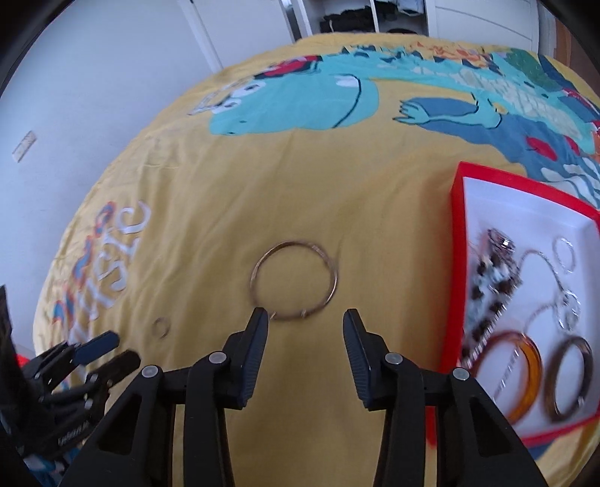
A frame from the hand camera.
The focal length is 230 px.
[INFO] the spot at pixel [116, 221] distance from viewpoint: 29.7 cm
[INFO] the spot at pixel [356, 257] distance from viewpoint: 17.4 cm
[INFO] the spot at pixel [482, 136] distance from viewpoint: 19.8 cm
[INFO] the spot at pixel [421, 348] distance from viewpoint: 13.1 cm
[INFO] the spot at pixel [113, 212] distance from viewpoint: 31.8 cm
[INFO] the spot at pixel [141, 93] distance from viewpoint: 103.9 cm
